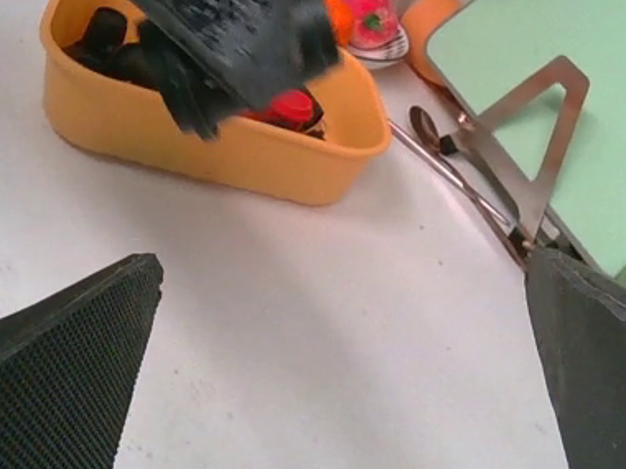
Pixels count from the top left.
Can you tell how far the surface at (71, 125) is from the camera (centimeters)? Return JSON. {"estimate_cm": 40.6}
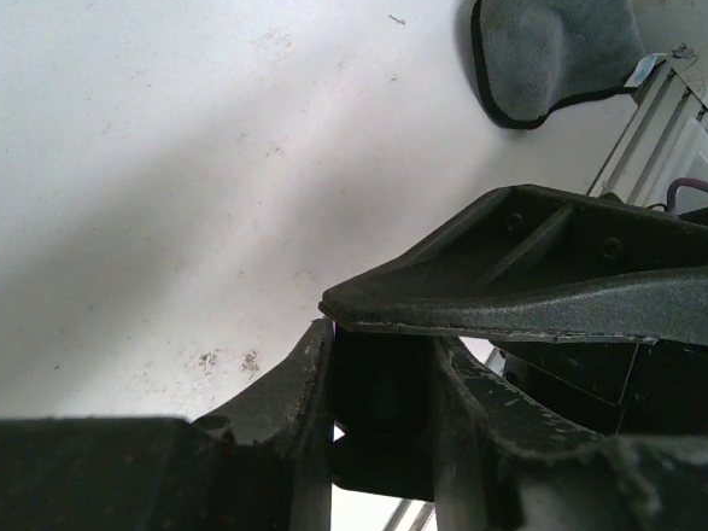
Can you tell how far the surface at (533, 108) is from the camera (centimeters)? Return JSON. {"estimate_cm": 41.2}
